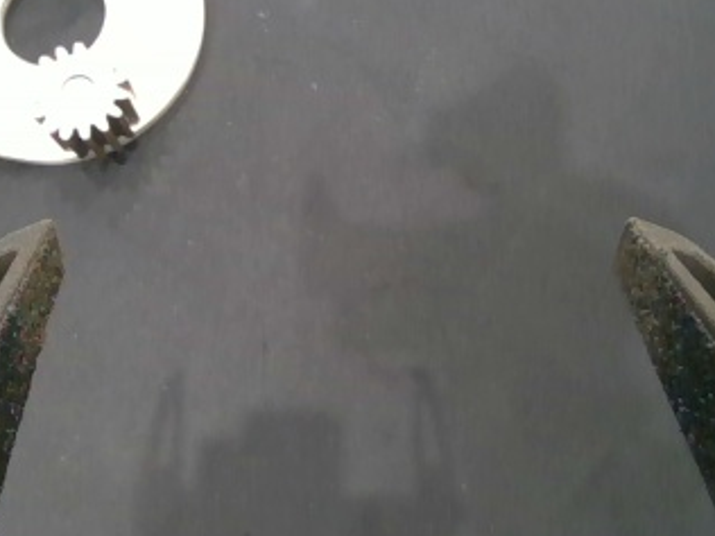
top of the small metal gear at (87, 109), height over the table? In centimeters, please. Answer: ~3.4 cm
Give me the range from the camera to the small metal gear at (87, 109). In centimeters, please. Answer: ~30.1 cm
